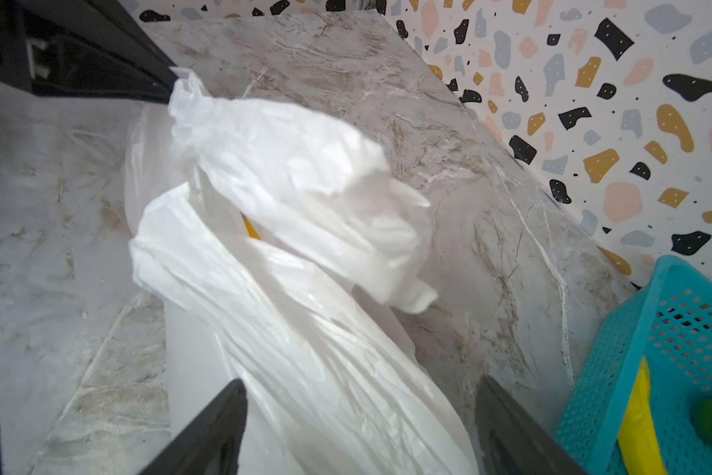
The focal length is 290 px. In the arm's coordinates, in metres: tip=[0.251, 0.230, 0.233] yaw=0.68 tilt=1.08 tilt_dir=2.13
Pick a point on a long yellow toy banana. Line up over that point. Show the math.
Long yellow toy banana: pixel (637, 435)
Going straight down, the gripper lands at: (308, 422)
Offset right in the picture ≈ 0.342 m
Offset up in the picture ≈ -0.011 m
Picture right, in the arm's axes = (cos(yaw), sin(yaw)) = (cos(0.68), sin(0.68)) = (0.778, 0.629)
Picture up, in the arm's axes = (-sin(yaw), cos(yaw)) = (-0.629, 0.778)
Move = offset right · picture right + offset up · picture up = 0.342 · (0.778, 0.629) + (-0.011) · (-0.629, 0.778) = (0.273, 0.207) m
New position = tip + move = (0.251, 0.230) + (0.273, 0.207) = (0.524, 0.437) m
Length of the move = √(0.273² + 0.207²) = 0.343 m
Lined up to begin with (within 0.02 m)? 0.343 ≥ 0.02, so no
